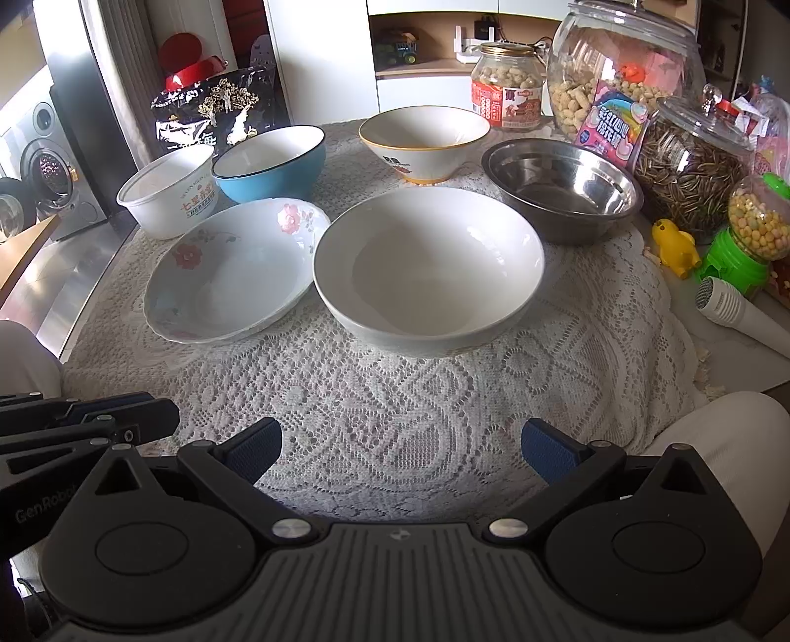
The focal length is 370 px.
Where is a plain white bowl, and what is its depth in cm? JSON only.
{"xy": [428, 267], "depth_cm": 31.4}
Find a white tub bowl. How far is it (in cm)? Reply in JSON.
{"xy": [166, 190], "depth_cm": 34.0}
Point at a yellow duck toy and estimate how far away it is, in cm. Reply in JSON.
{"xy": [674, 242], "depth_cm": 29.2}
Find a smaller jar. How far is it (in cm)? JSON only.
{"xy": [506, 99], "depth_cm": 47.2}
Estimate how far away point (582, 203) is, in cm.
36.5
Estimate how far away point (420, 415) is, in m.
0.241
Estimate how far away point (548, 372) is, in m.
0.251
